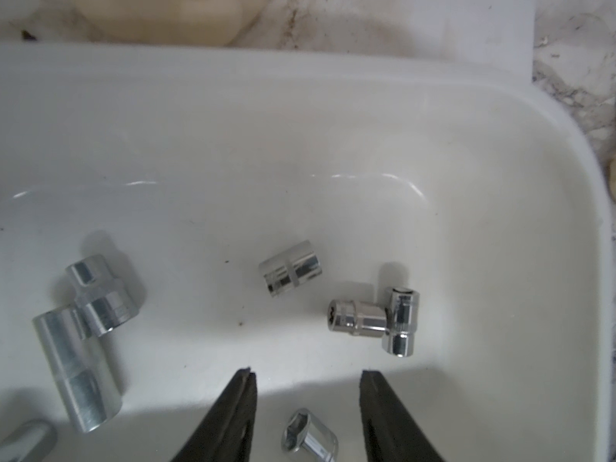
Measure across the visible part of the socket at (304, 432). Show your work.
Physical size ≈ 2.9 cm
Edge pixels: (286, 427), (338, 442)
Apparent size = √((338 - 286)² + (442 - 427)²) = 54 px
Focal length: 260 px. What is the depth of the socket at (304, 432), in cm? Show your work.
Depth = focal length · physical size / apparent size = 260 · 2.9 / 54 = 14.0 cm
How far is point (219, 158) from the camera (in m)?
0.11
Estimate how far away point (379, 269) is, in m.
0.14
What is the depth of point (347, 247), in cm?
13.2
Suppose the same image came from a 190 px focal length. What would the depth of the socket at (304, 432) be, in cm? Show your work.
Depth = focal length · physical size / apparent size = 190 · 2.9 / 54 = 10.2 cm
